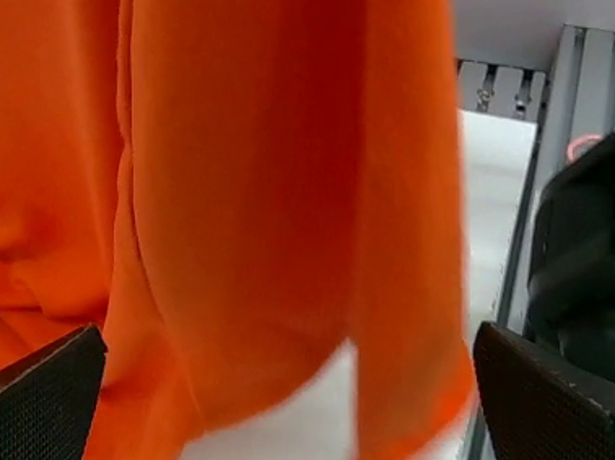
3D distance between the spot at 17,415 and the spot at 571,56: 52 centimetres
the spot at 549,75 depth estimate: 56 centimetres
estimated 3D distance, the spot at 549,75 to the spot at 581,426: 51 centimetres
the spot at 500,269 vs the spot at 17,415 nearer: The spot at 17,415
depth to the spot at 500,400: 13 centimetres
